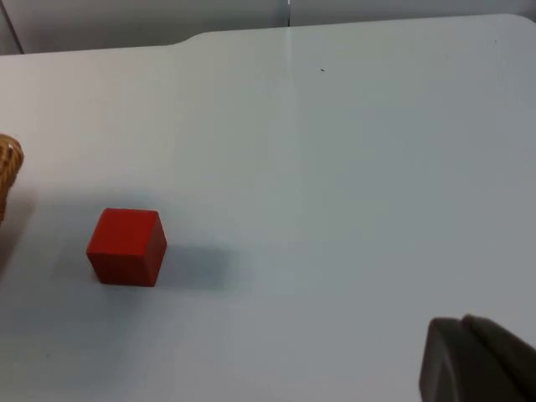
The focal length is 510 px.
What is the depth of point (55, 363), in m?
0.413
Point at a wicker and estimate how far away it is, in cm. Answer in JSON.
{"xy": [13, 163], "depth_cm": 42.9}
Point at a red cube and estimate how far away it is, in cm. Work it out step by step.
Pixel: (127, 246)
Opposite edges: (88, 244), (165, 249)
Size in the image = √((165 - 88)² + (249 - 244)²) = 77 px
Physical size ≈ 7.0 cm
Depth = focal length · physical size / size in the image = 510 · 7.0 / 77 = 46.4 cm
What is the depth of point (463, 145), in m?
0.570
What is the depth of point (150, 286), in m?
0.457
